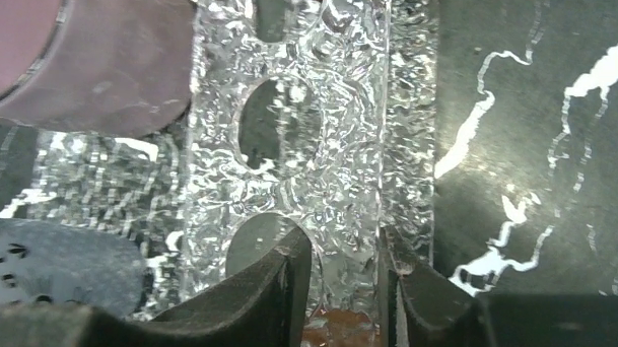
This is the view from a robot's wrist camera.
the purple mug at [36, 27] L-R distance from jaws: left by 10 cm
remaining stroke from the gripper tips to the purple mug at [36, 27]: 5 cm
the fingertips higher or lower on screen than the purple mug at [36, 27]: lower
